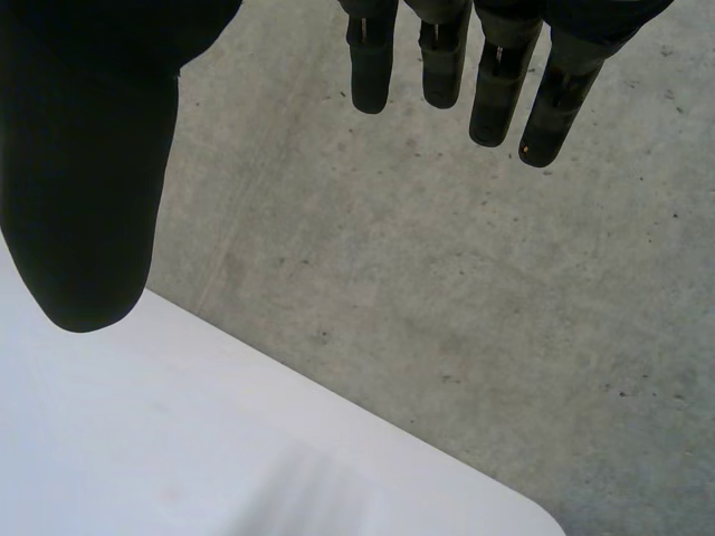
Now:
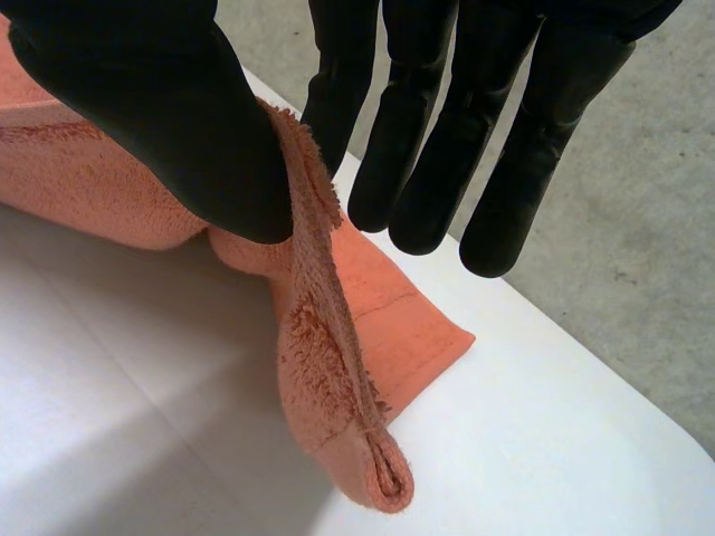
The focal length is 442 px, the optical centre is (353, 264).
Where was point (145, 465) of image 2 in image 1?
out of view
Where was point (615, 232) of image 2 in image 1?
[432, 343]
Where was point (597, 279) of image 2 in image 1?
[429, 385]
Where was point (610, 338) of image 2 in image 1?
[454, 434]
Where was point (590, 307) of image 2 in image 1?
[431, 411]
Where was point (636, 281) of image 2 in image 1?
[459, 381]
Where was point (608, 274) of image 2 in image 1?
[436, 379]
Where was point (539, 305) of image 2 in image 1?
[389, 419]
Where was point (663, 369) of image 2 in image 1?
[500, 450]
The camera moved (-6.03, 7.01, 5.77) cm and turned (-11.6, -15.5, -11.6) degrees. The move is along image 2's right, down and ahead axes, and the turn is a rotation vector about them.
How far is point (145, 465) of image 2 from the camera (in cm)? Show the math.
Match in image 1: out of view, so can't triangulate
Depth ≈ 18.4 cm
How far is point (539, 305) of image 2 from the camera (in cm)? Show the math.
Match in image 1: (389, 419)
Lens distortion: small
Without the rotation = (389, 419) rotated by (11.6, 15.5, 11.6) degrees = (486, 345)
Parallax in x = 486 - 539 = -53 px
Pixels from centre = 486 - 353 = 133 px
Depth = (focal length * move right - pixels from centre * move ahead) / parallax = (442 * (-6.03) - 133 * 5.77) / (-53) = (-2665.26 - 767.41) / (-53) = -3432.67 / (-53) = 64.8 cm
